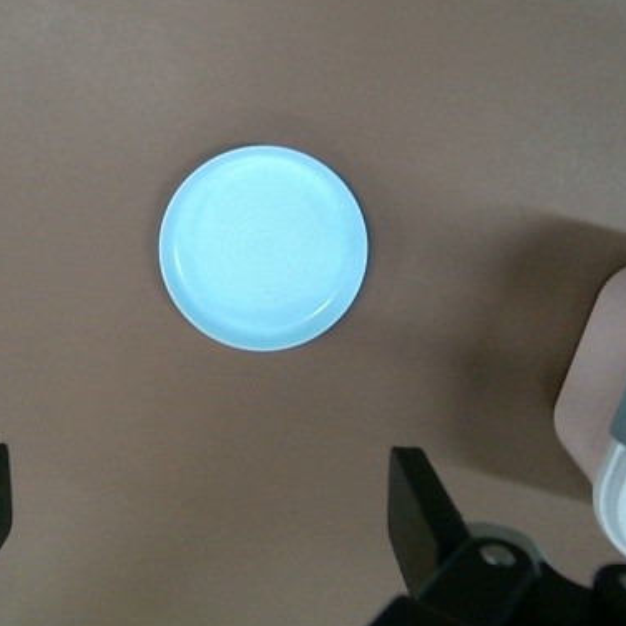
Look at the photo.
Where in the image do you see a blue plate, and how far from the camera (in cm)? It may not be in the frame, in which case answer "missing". x=264, y=248, 58.8 cm
